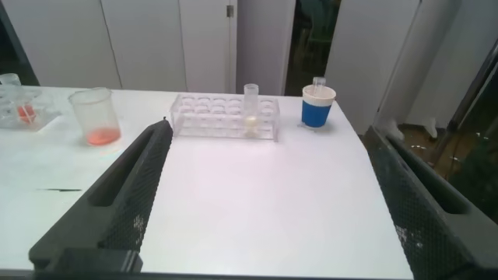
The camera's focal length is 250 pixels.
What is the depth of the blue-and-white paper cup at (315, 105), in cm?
57.1
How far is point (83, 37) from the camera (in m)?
1.341
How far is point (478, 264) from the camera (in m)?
0.061
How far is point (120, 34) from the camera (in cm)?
136.0
